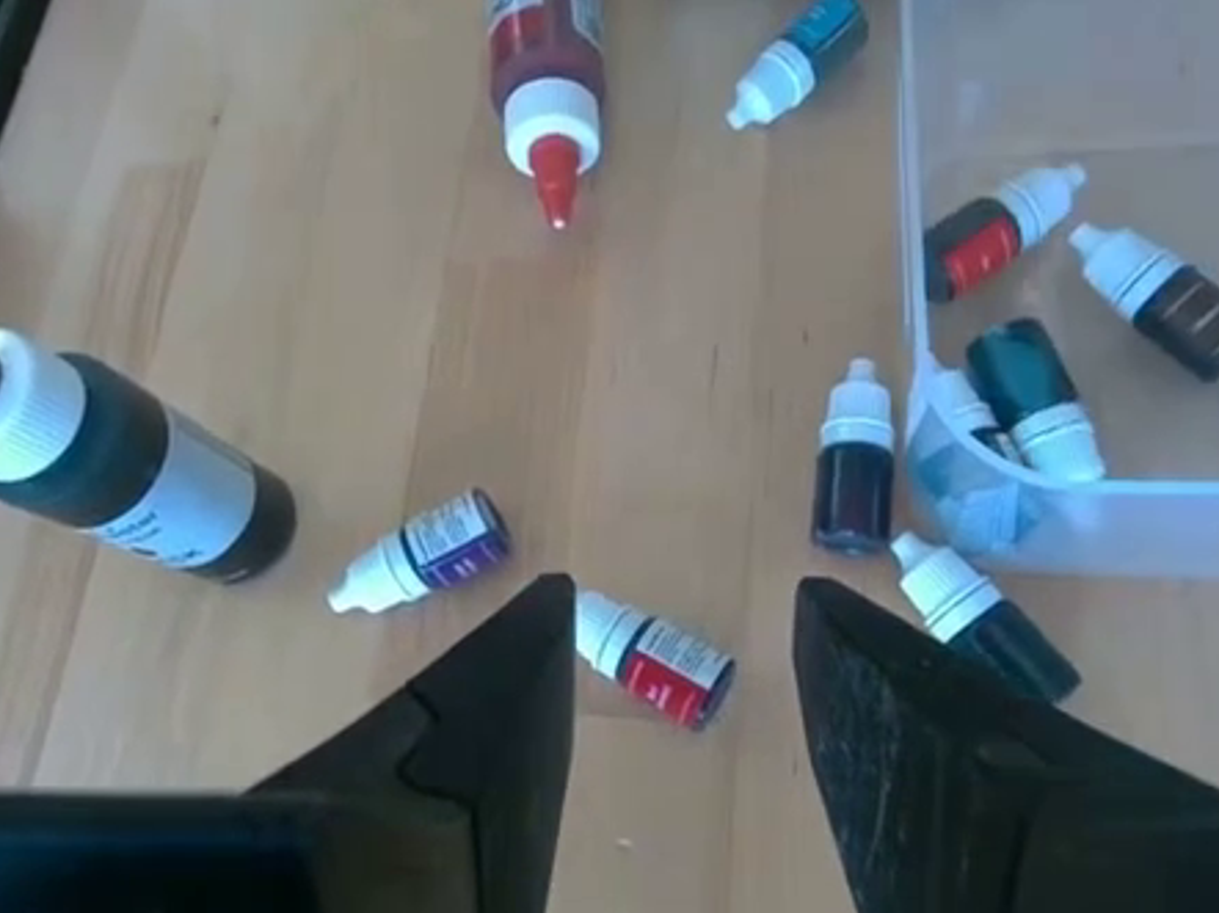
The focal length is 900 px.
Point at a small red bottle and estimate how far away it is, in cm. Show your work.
Location: (544, 114)
Opposite edges: (497, 110), (599, 110)
Size in pixels = 599 - 497 = 102 px
Real size: about 2.9 cm
Distance = focal length * real size / size in pixels = 900 * 2.9 / 102 = 25.6 cm
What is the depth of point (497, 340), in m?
0.260
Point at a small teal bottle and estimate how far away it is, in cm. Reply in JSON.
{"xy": [820, 37], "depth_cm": 25.4}
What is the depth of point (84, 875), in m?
0.034
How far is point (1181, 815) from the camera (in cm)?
5.8
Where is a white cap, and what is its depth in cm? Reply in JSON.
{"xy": [6, 445], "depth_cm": 16.7}
